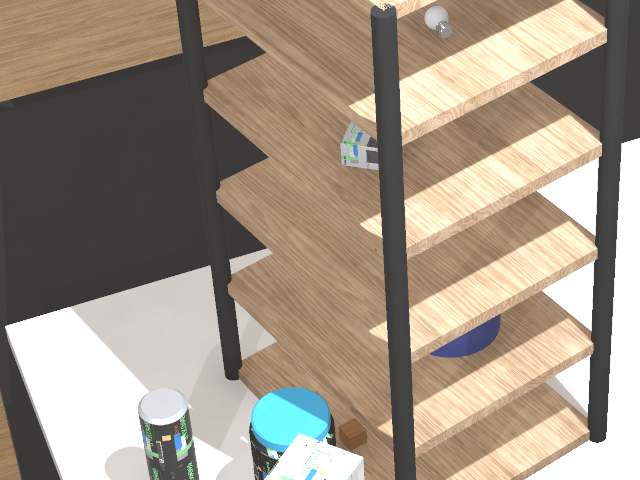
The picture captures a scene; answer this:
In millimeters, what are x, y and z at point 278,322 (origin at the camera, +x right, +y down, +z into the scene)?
(-45, 89, 2129)

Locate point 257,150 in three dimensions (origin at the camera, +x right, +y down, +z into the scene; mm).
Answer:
(-81, -116, 2556)

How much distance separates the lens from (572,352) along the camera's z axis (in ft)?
6.786

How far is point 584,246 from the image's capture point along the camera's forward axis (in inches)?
78.36

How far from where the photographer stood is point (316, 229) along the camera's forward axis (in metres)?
2.035

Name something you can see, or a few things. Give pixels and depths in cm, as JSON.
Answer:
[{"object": "cube", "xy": [352, 434], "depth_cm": 215.3}]

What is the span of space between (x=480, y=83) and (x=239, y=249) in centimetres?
93.8

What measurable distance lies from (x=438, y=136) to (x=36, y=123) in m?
0.667

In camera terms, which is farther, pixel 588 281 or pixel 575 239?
pixel 588 281

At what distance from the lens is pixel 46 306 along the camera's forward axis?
2.589 m

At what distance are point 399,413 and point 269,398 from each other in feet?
0.592

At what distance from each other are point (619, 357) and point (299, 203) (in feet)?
1.480

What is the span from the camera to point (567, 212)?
2462 millimetres

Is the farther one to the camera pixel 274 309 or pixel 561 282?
pixel 561 282

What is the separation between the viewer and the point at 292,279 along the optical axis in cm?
217.9

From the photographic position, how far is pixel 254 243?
2.654m

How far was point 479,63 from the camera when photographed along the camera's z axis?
1.782m
